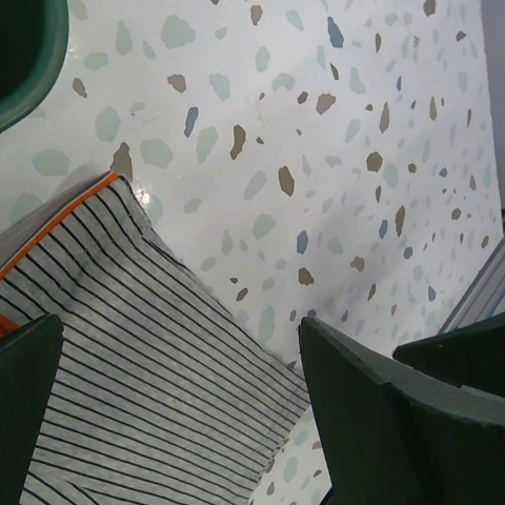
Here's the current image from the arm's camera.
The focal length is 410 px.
Is the gripper going to be short of the green tray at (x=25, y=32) even after moving 13 millimeters in the direction it points?
yep
remaining end effector advance to the striped cloth at (x=170, y=410)? In millimetres, please.
about 12 millimeters
How should I move, left or right, to get my gripper in line with the striped cloth at (x=170, y=410)?
left
By how much, and which way, is the green tray off to the side of the gripper? In millimetres, please.
34 millimeters to the left
